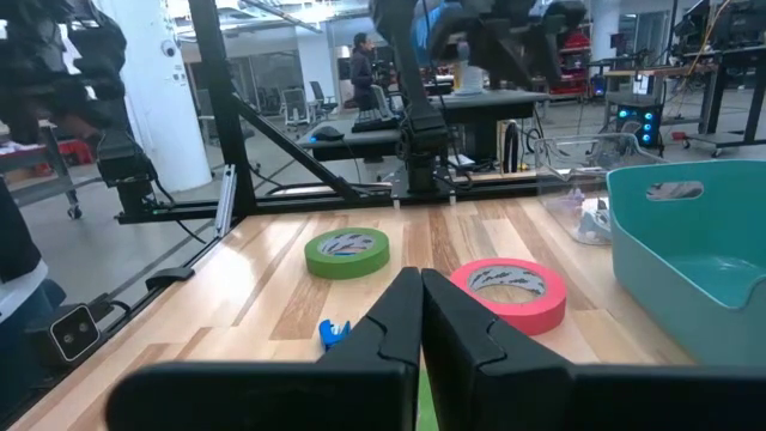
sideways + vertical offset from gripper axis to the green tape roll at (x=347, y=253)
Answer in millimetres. left: 61 mm, then down: 175 mm
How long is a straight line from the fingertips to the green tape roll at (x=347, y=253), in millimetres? approximately 421 mm
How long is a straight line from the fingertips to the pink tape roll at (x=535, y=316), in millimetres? approximately 292 mm
